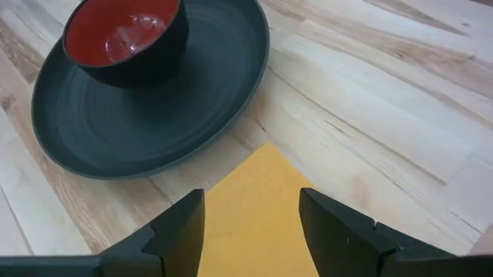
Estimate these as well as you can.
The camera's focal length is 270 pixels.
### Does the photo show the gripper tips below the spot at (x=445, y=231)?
No.

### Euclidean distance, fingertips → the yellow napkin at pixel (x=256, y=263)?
Estimated at 9.4 cm.

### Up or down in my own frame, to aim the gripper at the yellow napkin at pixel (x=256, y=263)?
The gripper should go down.

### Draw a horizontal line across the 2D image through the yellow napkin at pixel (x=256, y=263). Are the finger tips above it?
Yes.

